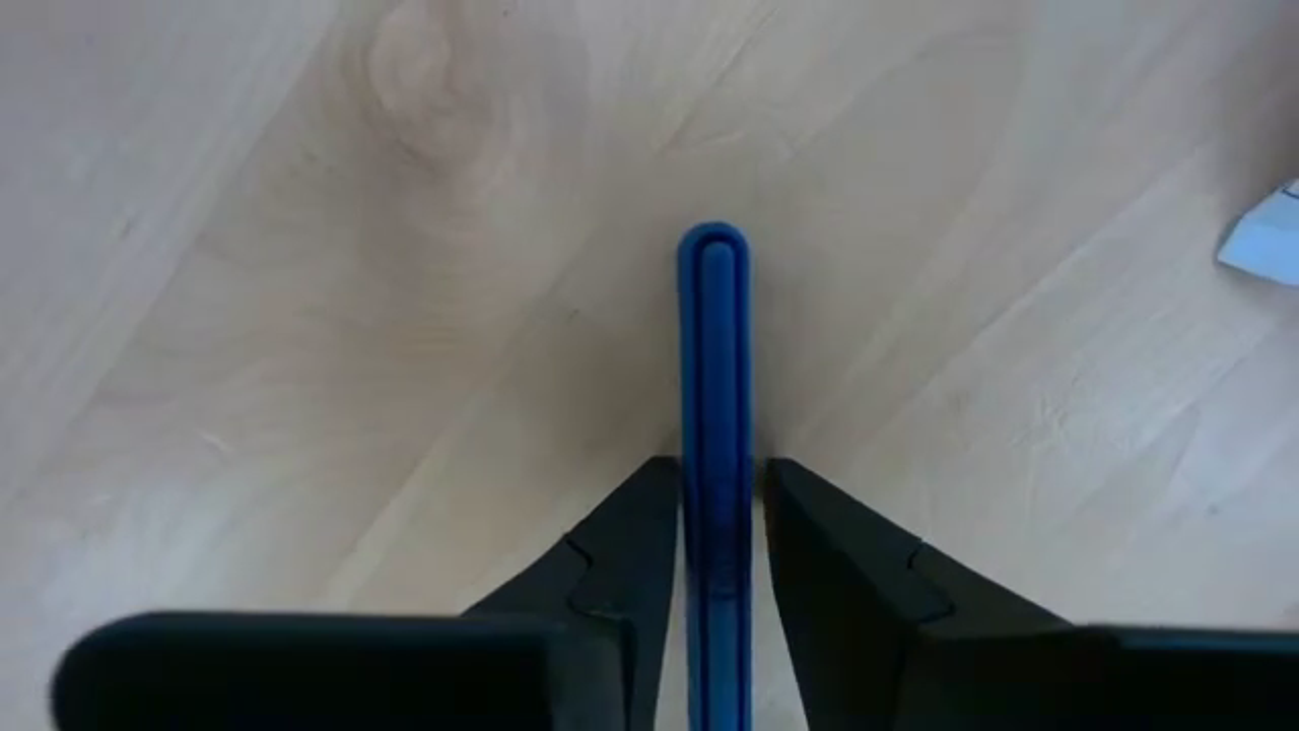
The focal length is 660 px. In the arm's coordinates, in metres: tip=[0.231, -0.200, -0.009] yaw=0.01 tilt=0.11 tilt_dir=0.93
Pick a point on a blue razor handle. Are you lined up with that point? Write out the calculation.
Blue razor handle: pixel (713, 407)
Where the gripper would land: (716, 486)
Error right in the picture ≈ -0.002 m
Error up in the picture ≈ 0.016 m
Picture right, in the arm's axes = (cos(yaw), sin(yaw)) = (cos(0.01), sin(0.01)) = (1.000, 0.010)
Picture up, in the arm's axes = (-sin(yaw), cos(yaw)) = (-0.010, 1.000)
Move = error right × picture right + error up × picture up = -0.002 × (1.000, 0.010) + 0.016 × (-0.010, 1.000) = (-0.002, 0.016) m
New position = tip + move = (0.231, -0.200) + (-0.002, 0.016) = (0.229, -0.184) m
Length of the move = √((-0.002)² + 0.016²) = 0.016 m
Lined up (within 0.02 m)? 0.016 < 0.02, so yes
